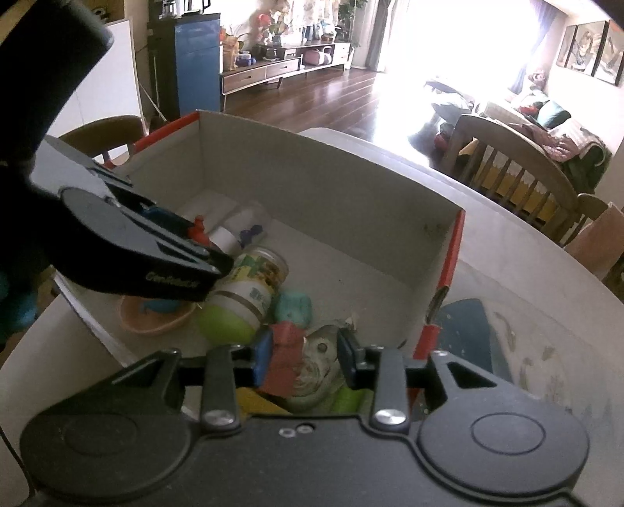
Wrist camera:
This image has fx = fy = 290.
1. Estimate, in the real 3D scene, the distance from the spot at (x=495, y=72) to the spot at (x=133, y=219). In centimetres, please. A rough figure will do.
About 488cm.
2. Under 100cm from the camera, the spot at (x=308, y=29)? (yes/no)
No.
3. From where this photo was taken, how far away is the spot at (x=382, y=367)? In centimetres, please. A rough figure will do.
About 8cm.
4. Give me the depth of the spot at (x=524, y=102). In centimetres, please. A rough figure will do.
About 220cm.
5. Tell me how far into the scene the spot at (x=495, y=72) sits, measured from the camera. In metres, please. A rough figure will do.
About 2.86m.
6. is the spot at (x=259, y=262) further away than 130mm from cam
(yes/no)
Yes.
